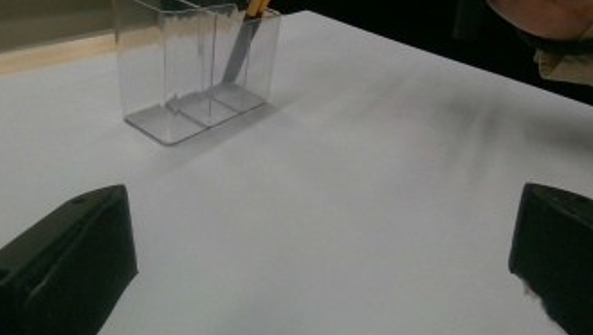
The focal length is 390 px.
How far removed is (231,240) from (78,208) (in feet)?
0.527

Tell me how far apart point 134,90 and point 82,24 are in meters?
1.464

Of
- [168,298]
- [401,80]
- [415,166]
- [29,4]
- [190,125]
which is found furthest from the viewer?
[29,4]

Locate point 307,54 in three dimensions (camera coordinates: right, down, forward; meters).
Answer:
(0.014, -0.147, 0.515)

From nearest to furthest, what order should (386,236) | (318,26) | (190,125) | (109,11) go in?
1. (386,236)
2. (190,125)
3. (318,26)
4. (109,11)

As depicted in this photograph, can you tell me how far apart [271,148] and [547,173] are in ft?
0.838

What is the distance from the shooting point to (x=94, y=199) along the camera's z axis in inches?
3.03

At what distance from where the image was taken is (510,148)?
15.46 inches

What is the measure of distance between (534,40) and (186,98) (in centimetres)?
31.3

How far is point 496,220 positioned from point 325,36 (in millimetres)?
393

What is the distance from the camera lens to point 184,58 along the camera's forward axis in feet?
0.876

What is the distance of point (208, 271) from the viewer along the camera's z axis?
0.210 metres

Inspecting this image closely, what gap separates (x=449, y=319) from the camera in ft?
0.699

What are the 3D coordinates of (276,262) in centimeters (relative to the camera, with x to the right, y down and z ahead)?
(-1.2, 5.5, 22.4)

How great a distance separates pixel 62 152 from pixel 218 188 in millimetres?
115

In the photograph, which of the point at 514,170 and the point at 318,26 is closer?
the point at 514,170

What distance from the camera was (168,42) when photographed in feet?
0.823

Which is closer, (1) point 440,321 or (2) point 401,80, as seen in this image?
(1) point 440,321

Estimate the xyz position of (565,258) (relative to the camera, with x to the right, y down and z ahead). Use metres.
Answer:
(0.048, 0.016, 0.070)

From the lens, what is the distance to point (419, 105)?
443 millimetres

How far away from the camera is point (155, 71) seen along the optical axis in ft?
0.874

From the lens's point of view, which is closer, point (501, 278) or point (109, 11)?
point (501, 278)

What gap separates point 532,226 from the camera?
3.03 inches
